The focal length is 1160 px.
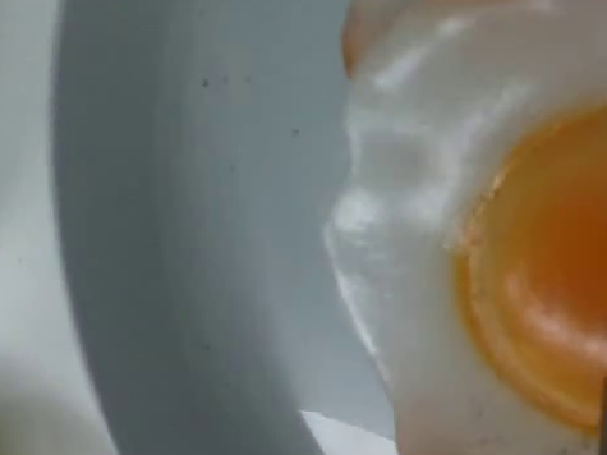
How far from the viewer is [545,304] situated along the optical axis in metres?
0.131

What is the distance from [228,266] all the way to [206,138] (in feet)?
0.067

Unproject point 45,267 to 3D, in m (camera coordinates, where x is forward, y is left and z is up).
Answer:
(0.209, 0.046, -0.007)

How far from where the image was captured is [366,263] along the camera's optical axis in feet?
0.491

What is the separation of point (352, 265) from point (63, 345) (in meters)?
0.081

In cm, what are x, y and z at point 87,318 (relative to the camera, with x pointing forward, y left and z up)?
(17.5, 3.2, -1.4)

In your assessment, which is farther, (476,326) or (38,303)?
(38,303)

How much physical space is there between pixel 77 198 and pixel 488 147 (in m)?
0.066

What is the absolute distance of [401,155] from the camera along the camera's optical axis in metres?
0.141

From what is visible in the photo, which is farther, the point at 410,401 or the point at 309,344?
the point at 309,344

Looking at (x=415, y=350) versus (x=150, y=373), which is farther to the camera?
(x=150, y=373)

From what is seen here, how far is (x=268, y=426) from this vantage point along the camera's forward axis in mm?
184

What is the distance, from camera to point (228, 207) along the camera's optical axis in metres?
0.176

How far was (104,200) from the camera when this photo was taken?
0.566 feet

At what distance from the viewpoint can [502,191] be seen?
133mm

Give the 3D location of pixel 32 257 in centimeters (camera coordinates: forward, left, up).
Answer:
(20.9, 4.8, -0.5)

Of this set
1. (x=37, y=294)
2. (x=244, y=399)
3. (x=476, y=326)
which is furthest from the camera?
(x=37, y=294)

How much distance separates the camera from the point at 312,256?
0.172 m

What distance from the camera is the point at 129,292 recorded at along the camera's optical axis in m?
0.178

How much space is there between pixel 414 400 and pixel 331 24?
0.170 feet

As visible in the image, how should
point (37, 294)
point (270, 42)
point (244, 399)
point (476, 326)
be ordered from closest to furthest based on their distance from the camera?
point (476, 326) < point (270, 42) < point (244, 399) < point (37, 294)
